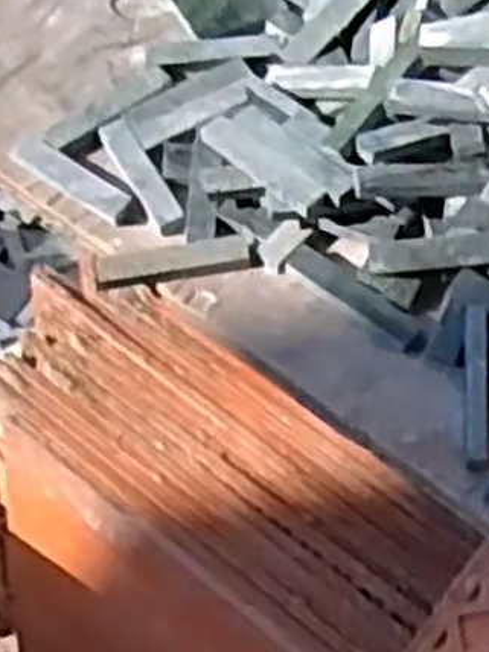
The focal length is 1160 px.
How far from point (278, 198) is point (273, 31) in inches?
4.09

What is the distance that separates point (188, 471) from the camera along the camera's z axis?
2.064 ft

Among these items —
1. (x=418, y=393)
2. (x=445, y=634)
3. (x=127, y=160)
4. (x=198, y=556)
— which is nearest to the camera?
(x=445, y=634)

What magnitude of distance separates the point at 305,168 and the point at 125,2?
145 mm

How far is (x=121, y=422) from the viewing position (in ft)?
2.119

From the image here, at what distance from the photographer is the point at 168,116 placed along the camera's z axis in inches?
20.30

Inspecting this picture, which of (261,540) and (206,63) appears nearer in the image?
(206,63)

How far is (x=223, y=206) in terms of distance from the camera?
0.489m

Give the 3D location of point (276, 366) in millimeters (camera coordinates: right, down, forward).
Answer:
(13, 16, 464)

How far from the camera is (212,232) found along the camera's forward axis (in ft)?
1.598

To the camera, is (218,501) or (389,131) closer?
(389,131)

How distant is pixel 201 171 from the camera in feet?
1.617

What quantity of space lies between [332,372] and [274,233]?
66 mm

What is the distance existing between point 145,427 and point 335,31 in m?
0.247

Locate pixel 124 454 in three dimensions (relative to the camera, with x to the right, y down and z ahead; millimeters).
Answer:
(-65, 70, 639)

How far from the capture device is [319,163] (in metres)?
0.469

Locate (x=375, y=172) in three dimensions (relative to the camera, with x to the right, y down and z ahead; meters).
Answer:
(0.052, -0.061, 0.458)

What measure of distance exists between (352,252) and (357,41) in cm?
10.0

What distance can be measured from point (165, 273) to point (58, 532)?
25.8cm

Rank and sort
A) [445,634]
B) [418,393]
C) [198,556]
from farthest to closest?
1. [198,556]
2. [418,393]
3. [445,634]

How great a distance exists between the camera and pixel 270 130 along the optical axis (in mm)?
485

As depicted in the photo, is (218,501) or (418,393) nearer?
(418,393)

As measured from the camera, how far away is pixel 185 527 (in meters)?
0.611
